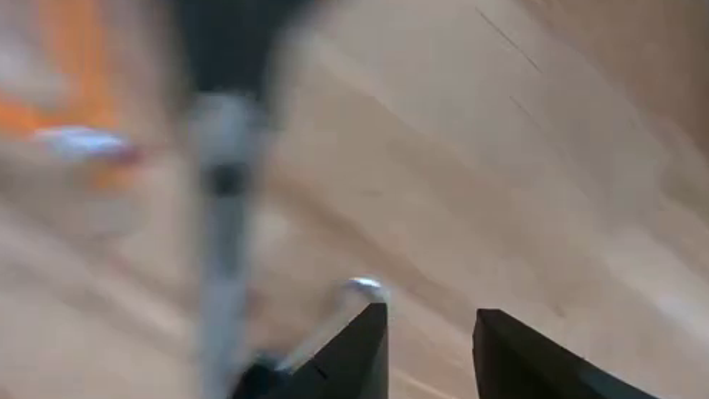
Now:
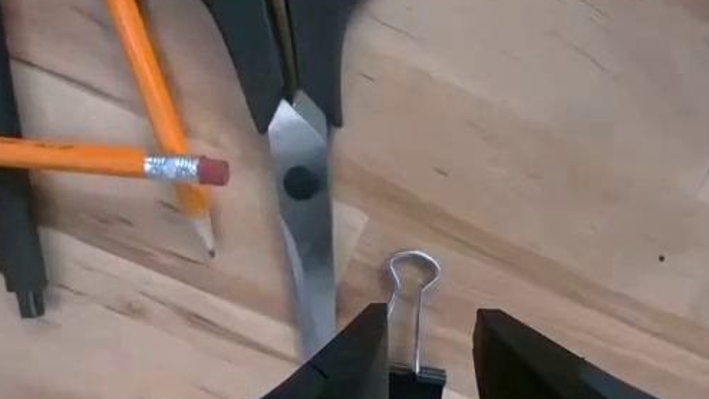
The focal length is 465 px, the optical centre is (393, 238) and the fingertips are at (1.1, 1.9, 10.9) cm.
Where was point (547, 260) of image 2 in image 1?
[460, 298]
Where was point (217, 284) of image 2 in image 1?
[119, 268]
